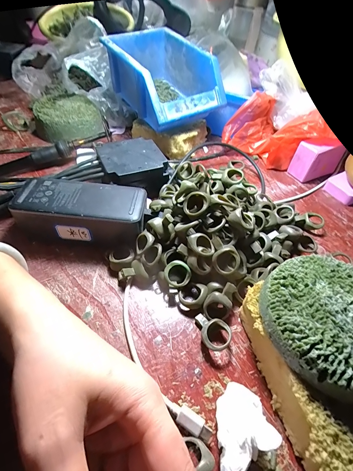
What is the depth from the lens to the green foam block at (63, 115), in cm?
41.6
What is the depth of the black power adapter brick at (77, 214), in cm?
26.9
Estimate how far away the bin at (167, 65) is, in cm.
39.8
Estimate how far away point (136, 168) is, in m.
0.311
